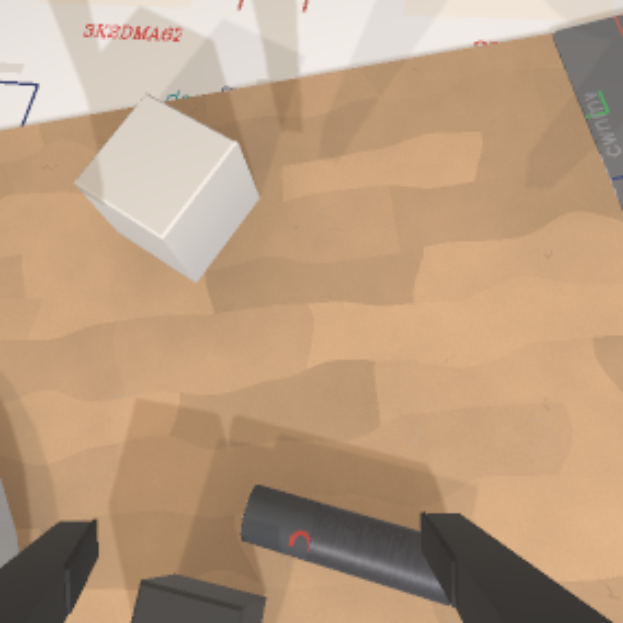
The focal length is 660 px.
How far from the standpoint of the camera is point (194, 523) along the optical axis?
8.93 inches

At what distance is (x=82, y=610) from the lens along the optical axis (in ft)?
0.727

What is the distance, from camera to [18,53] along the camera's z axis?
30.6 centimetres

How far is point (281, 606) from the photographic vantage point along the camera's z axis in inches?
8.51

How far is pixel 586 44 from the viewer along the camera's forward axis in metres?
0.267

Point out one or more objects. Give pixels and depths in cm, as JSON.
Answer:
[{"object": "battery", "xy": [341, 540], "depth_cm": 20.3}, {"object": "cube", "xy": [172, 185], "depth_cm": 22.0}]

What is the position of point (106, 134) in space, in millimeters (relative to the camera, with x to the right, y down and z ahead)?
(-91, -78, 282)

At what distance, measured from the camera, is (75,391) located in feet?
0.809

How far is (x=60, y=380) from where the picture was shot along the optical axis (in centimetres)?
24.9

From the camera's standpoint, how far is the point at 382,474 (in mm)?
226
